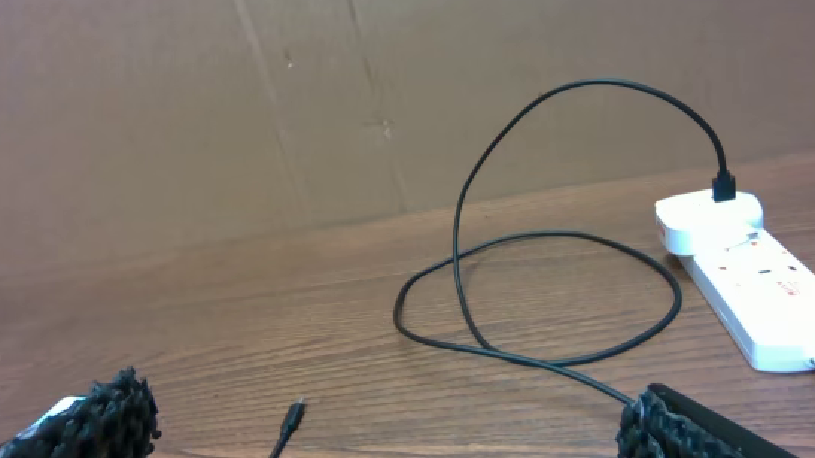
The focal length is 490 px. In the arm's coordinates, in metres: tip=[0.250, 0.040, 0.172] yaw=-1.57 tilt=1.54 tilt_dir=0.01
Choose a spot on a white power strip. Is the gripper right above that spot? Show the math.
White power strip: pixel (799, 330)
Where the gripper would land: below the picture
Error right in the picture ≈ 0.199 m
Error up in the picture ≈ 0.160 m
Picture right, in the arm's axes = (cos(yaw), sin(yaw)) = (cos(-1.57), sin(-1.57)) = (0.001, -1.000)
Picture up, in the arm's axes = (-sin(yaw), cos(yaw)) = (1.000, 0.001)
Move = error right × picture right + error up × picture up = 0.199 × (0.001, -1.000) + 0.160 × (1.000, 0.001) = (0.160, -0.199) m
Target = tip + move = (0.250, 0.040) + (0.160, -0.199) = (0.410, -0.159) m
Length of the move = √(0.160² + (-0.199)²) = 0.255 m
Lined up (within 0.02 m)? 0.255 ≥ 0.02, so no
